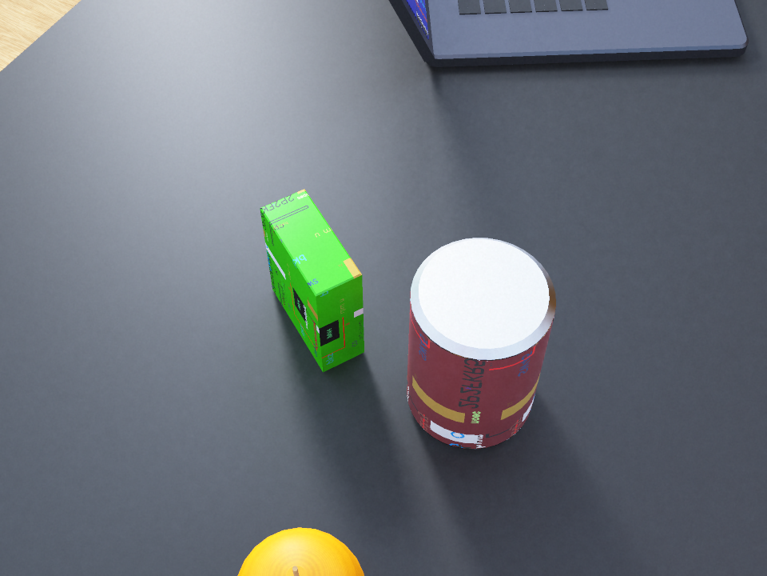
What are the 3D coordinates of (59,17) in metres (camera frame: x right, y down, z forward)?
(-0.610, -0.509, 2.013)

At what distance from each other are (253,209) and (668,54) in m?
0.324

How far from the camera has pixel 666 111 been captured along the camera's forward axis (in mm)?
757

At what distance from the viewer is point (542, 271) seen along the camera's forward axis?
0.548 metres

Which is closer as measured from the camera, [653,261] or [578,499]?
[578,499]

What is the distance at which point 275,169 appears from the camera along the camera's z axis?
0.728 metres

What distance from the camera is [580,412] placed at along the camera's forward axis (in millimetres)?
626

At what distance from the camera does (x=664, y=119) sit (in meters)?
0.753

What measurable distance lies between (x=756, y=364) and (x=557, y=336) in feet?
0.392

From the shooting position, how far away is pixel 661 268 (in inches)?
26.86

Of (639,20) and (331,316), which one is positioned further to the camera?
(639,20)

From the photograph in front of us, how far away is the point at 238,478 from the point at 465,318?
0.554ft

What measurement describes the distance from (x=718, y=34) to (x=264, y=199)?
35.5cm

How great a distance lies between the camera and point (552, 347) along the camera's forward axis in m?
0.650

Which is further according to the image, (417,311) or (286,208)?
(286,208)

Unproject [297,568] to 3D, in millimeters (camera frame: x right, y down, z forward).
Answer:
(-40, 131, 501)

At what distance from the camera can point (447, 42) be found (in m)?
0.778
